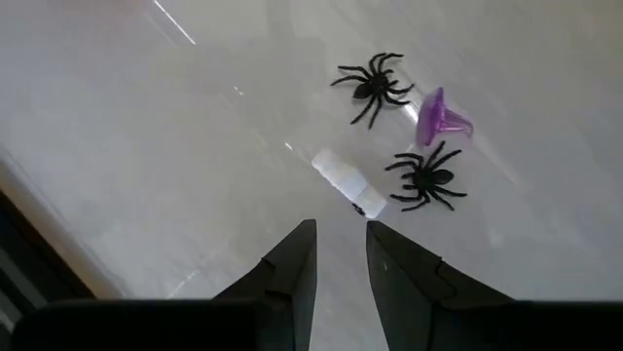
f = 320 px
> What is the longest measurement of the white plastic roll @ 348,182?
Maybe 3.7 cm.
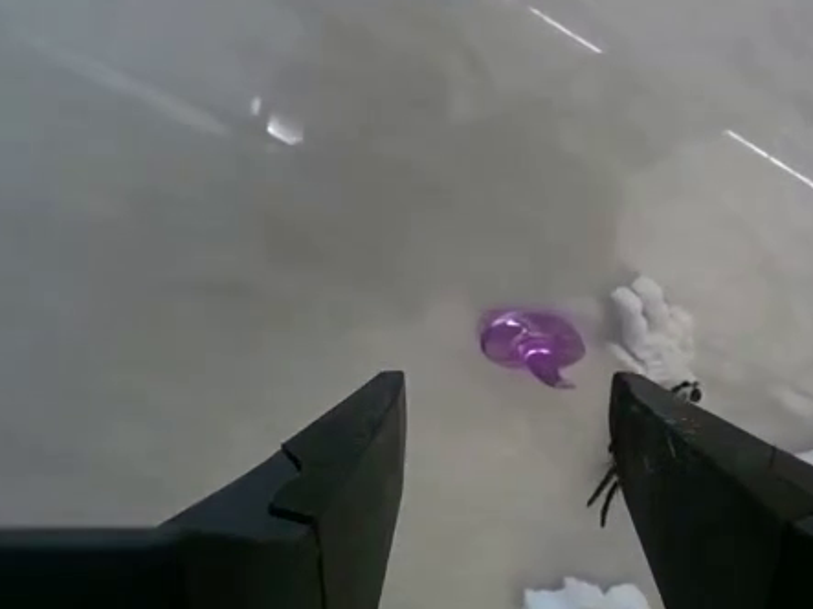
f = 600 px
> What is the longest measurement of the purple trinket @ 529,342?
Maybe 2.5 cm.
